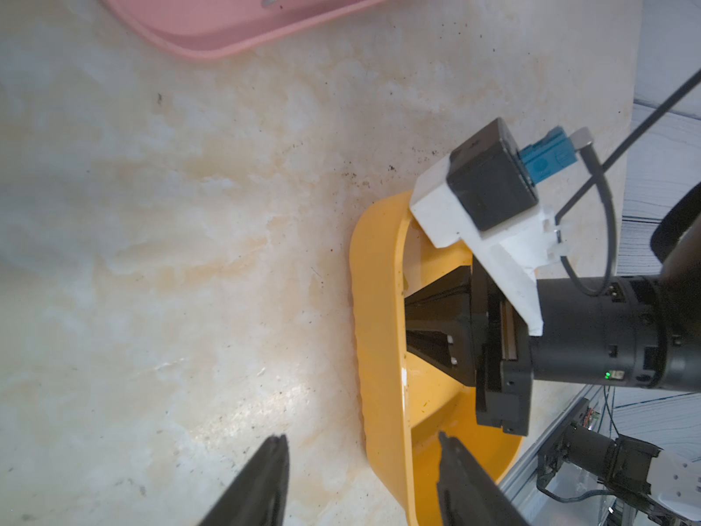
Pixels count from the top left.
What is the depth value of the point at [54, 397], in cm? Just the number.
13
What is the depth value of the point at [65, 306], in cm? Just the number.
13
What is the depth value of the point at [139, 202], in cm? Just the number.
14
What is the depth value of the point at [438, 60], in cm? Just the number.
25
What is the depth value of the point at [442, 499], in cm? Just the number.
8
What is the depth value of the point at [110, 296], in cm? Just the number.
13
